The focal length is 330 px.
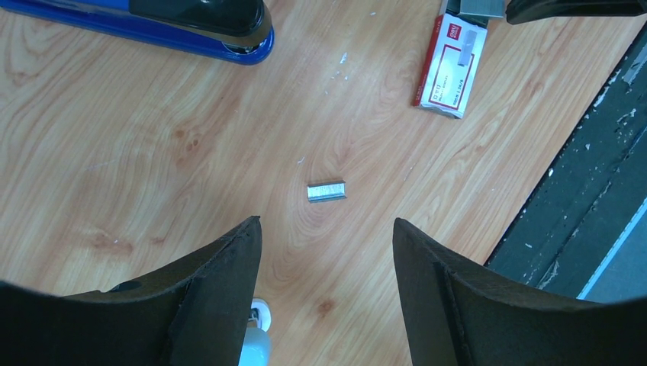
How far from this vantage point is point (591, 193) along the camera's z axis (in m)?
0.313

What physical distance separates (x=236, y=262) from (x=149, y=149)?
153 millimetres

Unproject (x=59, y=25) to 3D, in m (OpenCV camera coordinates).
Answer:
(-0.161, -0.096, 0.194)

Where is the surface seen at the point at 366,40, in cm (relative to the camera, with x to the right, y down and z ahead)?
(2.7, -10.5, 23.8)

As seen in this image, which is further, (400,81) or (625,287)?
(625,287)

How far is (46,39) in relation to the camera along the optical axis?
194 millimetres

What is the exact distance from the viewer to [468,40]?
243mm

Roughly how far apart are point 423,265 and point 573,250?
305mm

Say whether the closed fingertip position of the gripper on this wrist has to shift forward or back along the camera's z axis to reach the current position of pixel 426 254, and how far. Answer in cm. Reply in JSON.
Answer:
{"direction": "back", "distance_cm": 5.0}

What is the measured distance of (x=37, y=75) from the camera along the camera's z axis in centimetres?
19.7

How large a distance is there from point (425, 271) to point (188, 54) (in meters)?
0.200

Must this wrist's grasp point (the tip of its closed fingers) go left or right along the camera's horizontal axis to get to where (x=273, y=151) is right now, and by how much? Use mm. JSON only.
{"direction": "left", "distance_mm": 39}

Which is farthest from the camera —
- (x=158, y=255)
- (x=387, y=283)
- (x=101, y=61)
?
(x=387, y=283)

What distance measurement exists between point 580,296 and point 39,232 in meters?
0.475

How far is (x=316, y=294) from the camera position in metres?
0.273

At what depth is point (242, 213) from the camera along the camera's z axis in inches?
9.60

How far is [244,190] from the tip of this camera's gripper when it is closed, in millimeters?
110

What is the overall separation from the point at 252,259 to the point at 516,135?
25.7 cm

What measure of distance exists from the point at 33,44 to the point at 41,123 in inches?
1.82

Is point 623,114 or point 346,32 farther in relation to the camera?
point 623,114

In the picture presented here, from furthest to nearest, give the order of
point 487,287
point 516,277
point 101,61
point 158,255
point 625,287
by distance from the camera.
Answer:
point 625,287 > point 516,277 > point 158,255 > point 101,61 > point 487,287

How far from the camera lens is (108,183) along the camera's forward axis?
21.9 centimetres

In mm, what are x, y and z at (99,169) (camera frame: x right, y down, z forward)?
(-152, -11, 216)

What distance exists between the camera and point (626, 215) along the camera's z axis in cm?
32.7

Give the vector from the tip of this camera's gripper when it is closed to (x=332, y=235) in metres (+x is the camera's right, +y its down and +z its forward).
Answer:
(0.004, 0.022, 0.115)

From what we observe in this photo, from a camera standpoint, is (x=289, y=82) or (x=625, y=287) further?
(x=625, y=287)

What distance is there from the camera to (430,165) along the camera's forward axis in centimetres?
27.1
